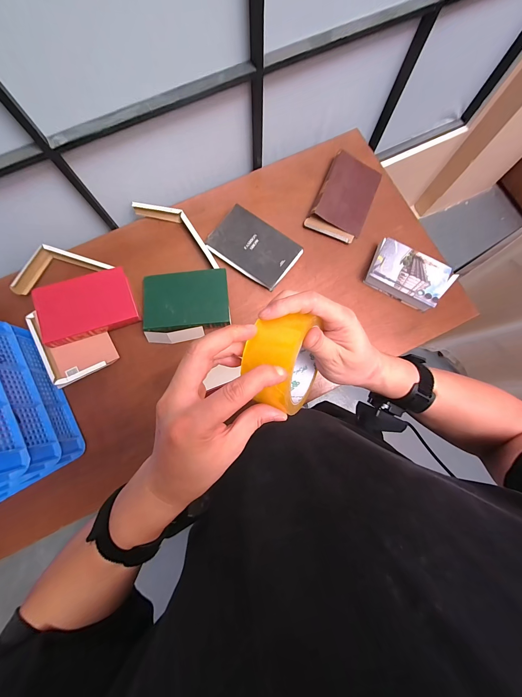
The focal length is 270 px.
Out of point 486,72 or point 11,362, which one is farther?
point 486,72

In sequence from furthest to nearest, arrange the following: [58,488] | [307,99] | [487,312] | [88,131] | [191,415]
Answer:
[487,312], [307,99], [58,488], [88,131], [191,415]

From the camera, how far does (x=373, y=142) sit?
1.21m

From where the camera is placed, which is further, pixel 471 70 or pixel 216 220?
pixel 471 70

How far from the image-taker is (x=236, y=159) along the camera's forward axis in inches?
38.21

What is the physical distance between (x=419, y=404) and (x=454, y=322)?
0.75 m

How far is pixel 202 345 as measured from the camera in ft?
0.71

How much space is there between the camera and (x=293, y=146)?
1031 mm

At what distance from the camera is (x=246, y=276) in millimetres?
886

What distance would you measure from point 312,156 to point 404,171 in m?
1.37

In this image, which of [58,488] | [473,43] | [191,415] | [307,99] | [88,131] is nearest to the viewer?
[191,415]

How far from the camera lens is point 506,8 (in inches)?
42.67

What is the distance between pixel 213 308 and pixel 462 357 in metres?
1.85

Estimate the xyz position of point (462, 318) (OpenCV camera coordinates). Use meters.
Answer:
(0.671, -0.099, 0.890)

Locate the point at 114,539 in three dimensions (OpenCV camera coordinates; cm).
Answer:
(-13.8, 17.8, 25.0)

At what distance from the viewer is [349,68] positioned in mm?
893

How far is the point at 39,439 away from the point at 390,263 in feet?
3.70

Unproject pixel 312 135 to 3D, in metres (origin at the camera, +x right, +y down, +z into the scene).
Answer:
(0.200, -0.829, 1.039)

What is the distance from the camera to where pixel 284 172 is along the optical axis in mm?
985

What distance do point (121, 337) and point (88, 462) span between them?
1.308 feet

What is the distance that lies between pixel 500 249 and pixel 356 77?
2.654 ft

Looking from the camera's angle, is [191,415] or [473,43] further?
[473,43]

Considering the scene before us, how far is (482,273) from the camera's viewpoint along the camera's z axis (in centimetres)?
145.3
